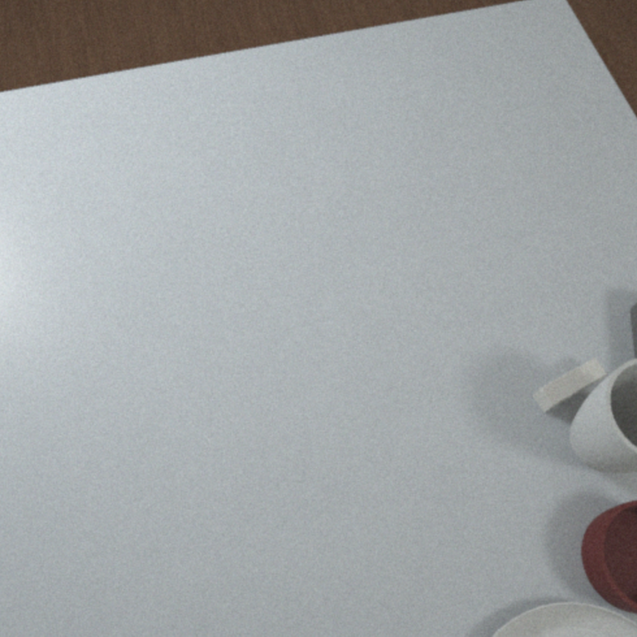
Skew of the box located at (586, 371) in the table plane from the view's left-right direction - 28°
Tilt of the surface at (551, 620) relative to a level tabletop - 22°
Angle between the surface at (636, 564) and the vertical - 90°
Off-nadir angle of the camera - 23°
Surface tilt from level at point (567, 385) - 0°
